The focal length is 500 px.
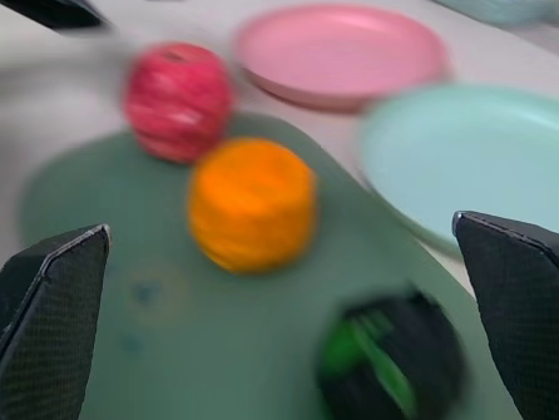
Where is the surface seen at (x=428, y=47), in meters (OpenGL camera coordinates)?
(0.136, 0.151, -0.469)

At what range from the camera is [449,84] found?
408mm

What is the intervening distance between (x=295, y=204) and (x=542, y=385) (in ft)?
0.568

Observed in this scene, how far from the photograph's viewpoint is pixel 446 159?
355 mm

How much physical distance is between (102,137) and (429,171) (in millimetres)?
235

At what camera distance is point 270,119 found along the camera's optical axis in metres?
0.390

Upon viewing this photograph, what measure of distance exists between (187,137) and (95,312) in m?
0.236

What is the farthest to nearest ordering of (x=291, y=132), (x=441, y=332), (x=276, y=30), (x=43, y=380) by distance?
(x=276, y=30), (x=291, y=132), (x=441, y=332), (x=43, y=380)

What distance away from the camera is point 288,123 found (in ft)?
1.267

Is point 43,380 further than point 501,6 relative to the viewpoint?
No

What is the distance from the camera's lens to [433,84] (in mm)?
408

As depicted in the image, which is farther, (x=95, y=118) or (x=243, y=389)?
(x=95, y=118)

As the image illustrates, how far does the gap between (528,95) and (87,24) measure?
326mm

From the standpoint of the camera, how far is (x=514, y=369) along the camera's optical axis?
8.5cm

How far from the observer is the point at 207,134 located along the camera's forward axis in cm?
32.0

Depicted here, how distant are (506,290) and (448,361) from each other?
10.9 cm

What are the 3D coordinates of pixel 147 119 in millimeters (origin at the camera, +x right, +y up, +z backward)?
(-83, 57, -306)

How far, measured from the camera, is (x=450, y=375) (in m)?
0.184

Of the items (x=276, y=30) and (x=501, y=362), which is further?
(x=276, y=30)

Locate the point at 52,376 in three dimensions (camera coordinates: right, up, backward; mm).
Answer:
(-32, -24, -67)

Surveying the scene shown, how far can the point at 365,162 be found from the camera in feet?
1.118

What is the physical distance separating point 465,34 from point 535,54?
0.071 metres

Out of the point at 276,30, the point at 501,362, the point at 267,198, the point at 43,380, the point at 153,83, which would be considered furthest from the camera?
the point at 276,30
